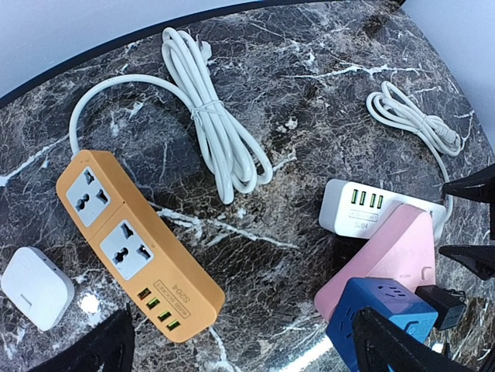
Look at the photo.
1. Determine whether the orange socket strip at (172, 290) must be displaced right or left in the image frame to align with the gripper.
(A) right (B) left
A
2. Which direction, right or left, would a robot push the white adapter at (35, 284) to get it to the orange socket strip at (172, 290)?
(A) right (B) left
A
3. Can you confirm whether the black plug block at (449, 308) is to the right of the gripper?
(A) No (B) Yes
B
